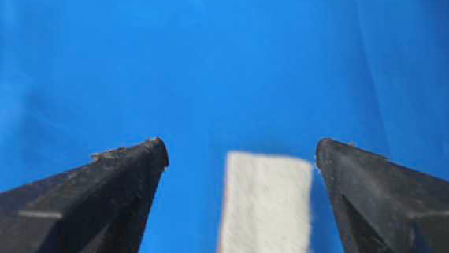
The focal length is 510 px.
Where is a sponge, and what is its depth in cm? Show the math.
Position in the image: (264, 225)
Edge pixels: (221, 225), (310, 230)
Size in pixels = √((310 − 221)² + (230 − 225)²) = 89 px
Actual size ≈ 5.6 cm
Distance = focal length × actual size ÷ size in pixels = 510 × 5.6 ÷ 89 = 32.1 cm
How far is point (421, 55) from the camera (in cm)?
41.7
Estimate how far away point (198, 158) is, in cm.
36.5
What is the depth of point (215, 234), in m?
0.343
